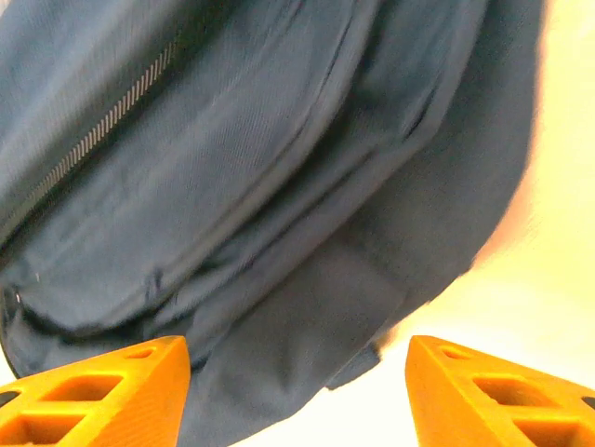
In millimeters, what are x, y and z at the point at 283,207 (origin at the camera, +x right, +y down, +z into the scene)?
(-6, -5, 125)

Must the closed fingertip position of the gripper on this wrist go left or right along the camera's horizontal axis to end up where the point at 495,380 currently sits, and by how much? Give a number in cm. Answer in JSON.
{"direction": "right", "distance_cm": 3.8}

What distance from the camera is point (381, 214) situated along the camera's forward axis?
4.92 inches

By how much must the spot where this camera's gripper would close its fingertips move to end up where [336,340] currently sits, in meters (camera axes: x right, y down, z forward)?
(0.012, 0.007, 0.037)

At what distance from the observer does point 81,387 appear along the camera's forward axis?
0.072 meters

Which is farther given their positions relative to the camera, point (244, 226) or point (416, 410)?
point (244, 226)

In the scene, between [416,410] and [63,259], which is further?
[63,259]

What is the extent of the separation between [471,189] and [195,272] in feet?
0.337

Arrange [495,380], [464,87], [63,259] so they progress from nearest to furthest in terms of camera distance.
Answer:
[495,380]
[464,87]
[63,259]

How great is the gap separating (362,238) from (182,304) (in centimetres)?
7.5

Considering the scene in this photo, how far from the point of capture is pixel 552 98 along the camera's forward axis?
11.1cm

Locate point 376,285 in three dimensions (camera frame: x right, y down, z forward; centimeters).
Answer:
(2.7, 2.2, 12.6)

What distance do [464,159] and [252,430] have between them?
0.130 m

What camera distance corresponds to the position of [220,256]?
0.136 meters

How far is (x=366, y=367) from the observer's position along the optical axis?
0.446 ft

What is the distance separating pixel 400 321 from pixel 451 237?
34 mm

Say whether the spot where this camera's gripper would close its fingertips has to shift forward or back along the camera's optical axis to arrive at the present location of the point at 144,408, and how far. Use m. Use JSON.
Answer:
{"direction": "back", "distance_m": 0.024}

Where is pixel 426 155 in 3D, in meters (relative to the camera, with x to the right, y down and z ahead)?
(0.042, -0.022, 0.119)

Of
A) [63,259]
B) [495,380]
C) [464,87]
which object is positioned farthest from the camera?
[63,259]

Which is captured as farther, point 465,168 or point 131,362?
point 465,168

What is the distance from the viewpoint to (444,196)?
0.387ft

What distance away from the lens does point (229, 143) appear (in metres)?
0.123

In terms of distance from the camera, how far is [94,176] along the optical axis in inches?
5.81

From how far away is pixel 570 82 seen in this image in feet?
0.358

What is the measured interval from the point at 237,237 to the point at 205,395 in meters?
0.065

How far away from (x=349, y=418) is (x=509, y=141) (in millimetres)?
117

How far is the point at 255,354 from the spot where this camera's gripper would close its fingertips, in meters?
0.051
